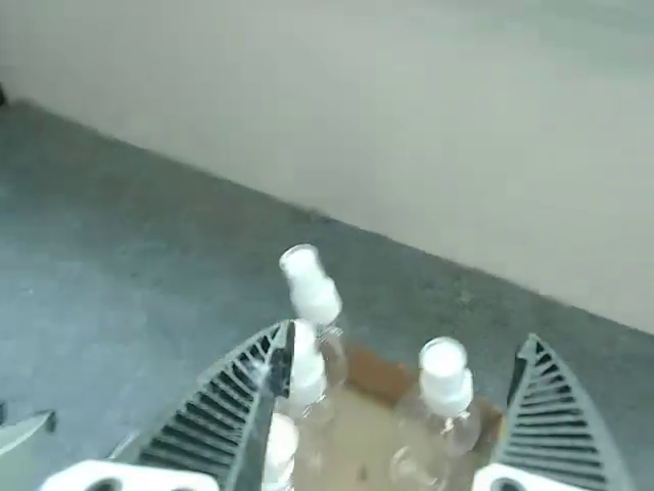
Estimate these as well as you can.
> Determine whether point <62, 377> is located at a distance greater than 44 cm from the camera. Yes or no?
No
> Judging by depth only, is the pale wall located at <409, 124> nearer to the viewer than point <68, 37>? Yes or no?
Yes
